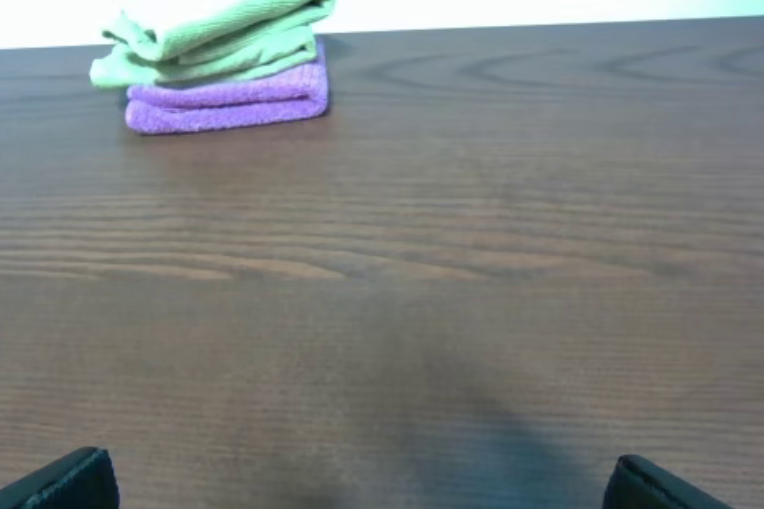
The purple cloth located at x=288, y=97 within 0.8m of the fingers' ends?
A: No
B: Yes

B: Yes

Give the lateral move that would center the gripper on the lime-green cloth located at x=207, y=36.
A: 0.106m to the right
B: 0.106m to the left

B: 0.106m to the left

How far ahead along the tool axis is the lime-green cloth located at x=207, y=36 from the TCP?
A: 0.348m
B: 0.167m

A: 0.348m

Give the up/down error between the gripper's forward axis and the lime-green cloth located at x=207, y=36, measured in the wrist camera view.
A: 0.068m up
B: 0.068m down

A: 0.068m up

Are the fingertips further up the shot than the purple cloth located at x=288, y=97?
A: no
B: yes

A: no

